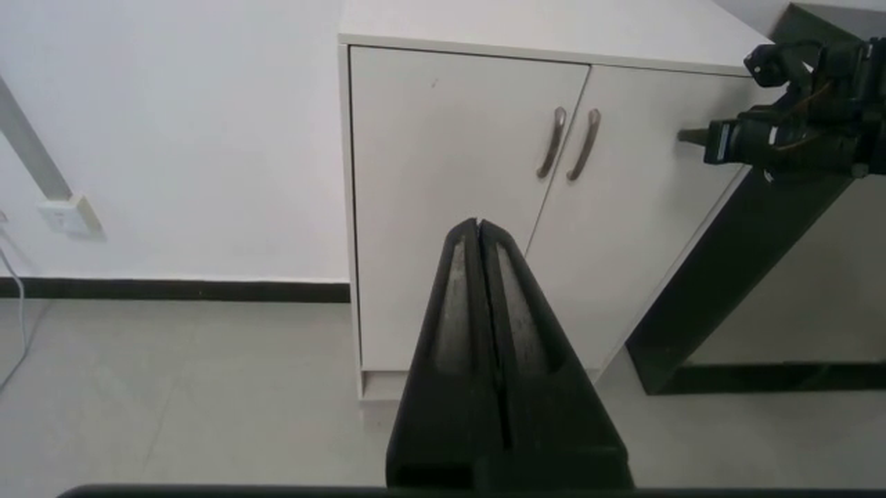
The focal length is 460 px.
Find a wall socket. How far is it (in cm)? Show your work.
Location: (69, 215)
Edges: (48, 222), (92, 212)
Apparent size = sqrt((92 - 48)**2 + (222 - 212)**2) = 45 px
True size ~ 10.3 cm
Distance = focal length * true size / apparent size = 460 * 10.3 / 45 = 105.3 cm
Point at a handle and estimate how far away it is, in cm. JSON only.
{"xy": [543, 172], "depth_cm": 61.8}
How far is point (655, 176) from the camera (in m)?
0.66
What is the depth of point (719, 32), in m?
0.63
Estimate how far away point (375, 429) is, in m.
1.07
